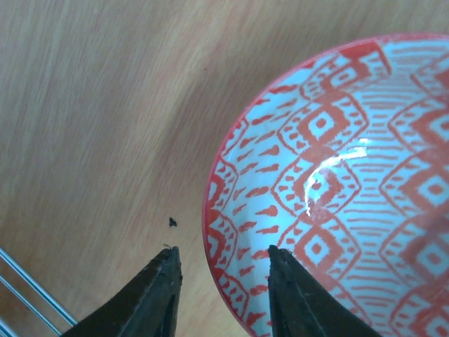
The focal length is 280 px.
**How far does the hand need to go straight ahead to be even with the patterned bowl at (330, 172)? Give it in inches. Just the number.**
1.8

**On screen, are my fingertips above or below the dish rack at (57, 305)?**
above

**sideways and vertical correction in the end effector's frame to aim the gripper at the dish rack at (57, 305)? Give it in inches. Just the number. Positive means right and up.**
-4.3, -3.4

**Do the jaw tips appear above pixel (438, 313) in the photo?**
yes

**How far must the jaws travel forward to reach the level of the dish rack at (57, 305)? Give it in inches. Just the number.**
1.8

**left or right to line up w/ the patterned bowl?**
right

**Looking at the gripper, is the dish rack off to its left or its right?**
left

